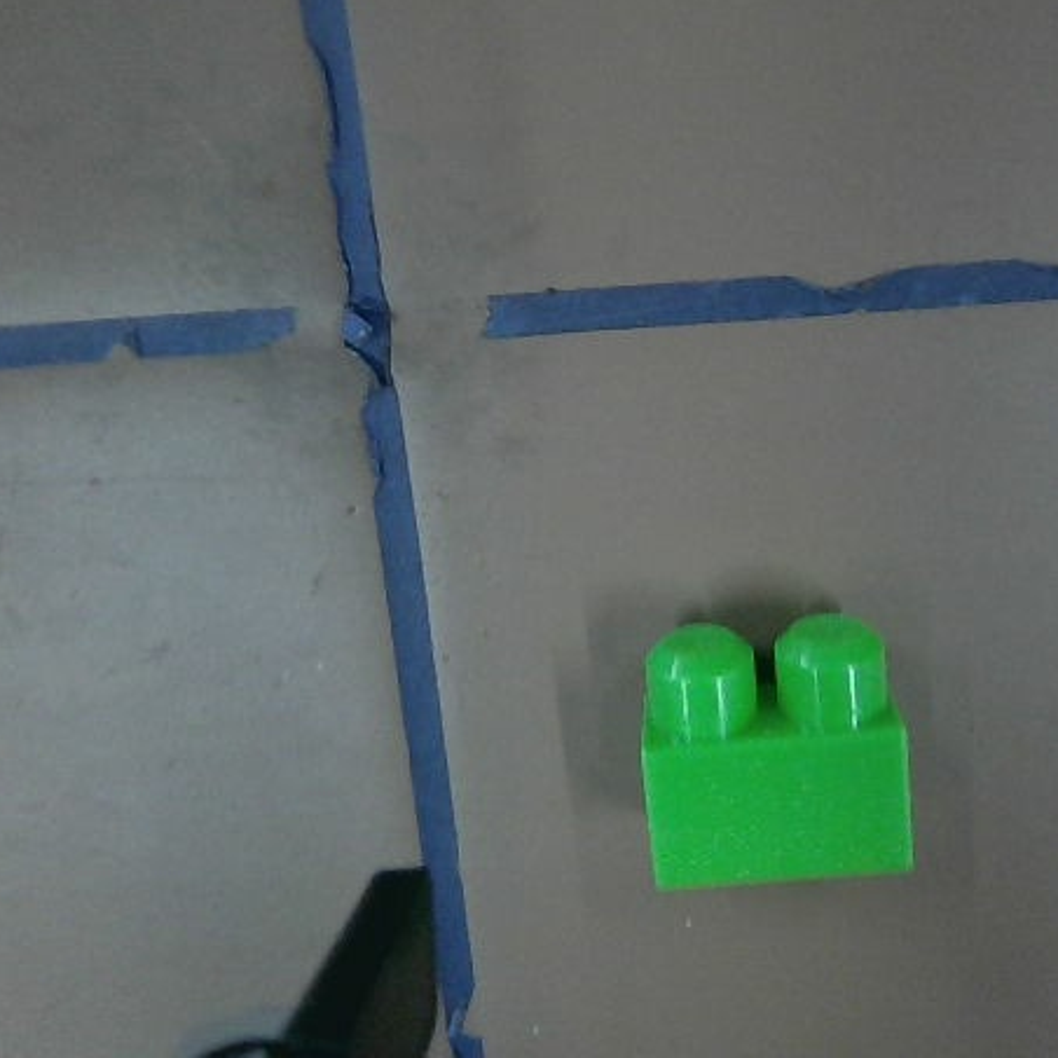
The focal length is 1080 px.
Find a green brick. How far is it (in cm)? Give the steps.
Pixel: (771, 782)
Edge pixels: (642, 759), (905, 740)
Size in pixels = sqrt((905 - 642)^2 + (759 - 740)^2) = 264 px
Actual size ≈ 6.2 cm
Distance from the camera = focal length * actual size / size in pixels = 1080 * 6.2 / 264 = 25.4 cm
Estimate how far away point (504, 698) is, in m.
0.28
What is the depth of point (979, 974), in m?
0.31
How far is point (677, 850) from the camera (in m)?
0.26
